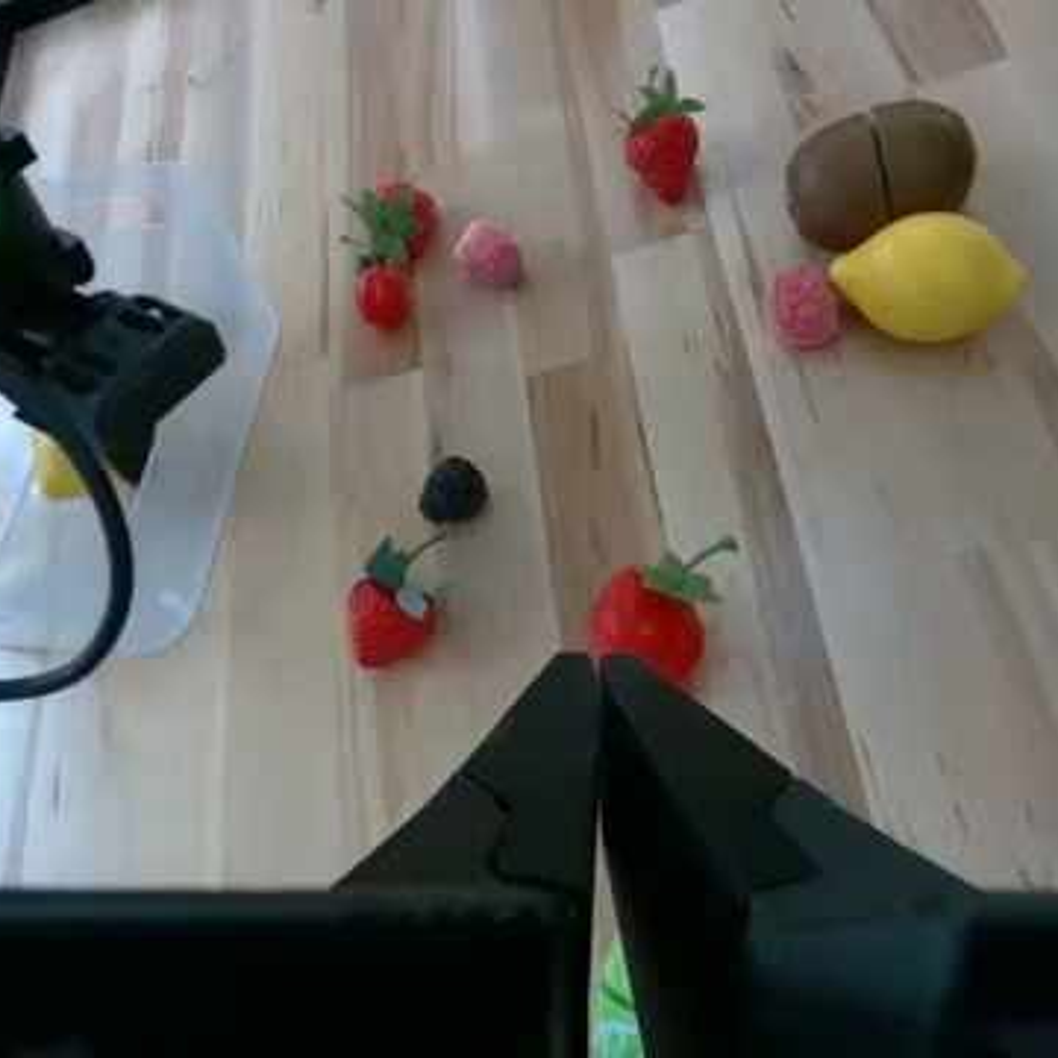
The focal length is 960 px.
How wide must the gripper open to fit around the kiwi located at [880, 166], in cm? 4.0 cm
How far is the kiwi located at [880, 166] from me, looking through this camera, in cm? 32.8 cm
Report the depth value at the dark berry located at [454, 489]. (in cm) 35.0 cm
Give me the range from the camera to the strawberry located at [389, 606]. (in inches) 13.2 in
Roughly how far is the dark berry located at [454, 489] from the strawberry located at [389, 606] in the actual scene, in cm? 4.9 cm
